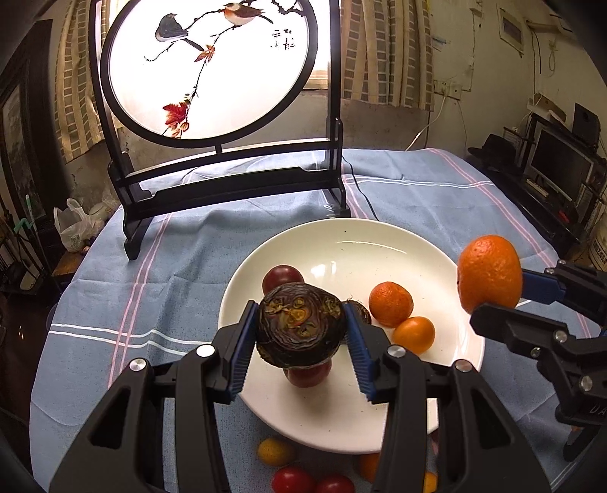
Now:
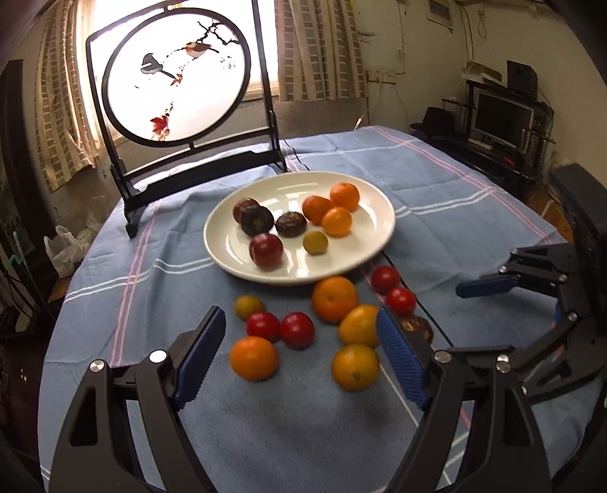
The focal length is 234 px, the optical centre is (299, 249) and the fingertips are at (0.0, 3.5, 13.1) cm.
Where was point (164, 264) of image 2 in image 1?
[163, 337]
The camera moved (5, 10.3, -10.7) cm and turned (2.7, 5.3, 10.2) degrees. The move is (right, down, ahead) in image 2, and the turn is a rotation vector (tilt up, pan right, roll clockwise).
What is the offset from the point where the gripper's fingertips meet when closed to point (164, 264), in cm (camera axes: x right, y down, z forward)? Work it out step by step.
In image 1: (163, 337)
Lens distortion: too large to triangulate
Depth by eye ~ 28.8 cm
Right of the camera ~ -19.0 cm
Down from the camera ~ 2.1 cm
Offset = (right, down, depth) - fingertips = (-19.0, 2.1, 28.8) - (0.0, 3.5, 13.1) = (-19.0, -1.4, 15.7) cm
Between the fingers? no
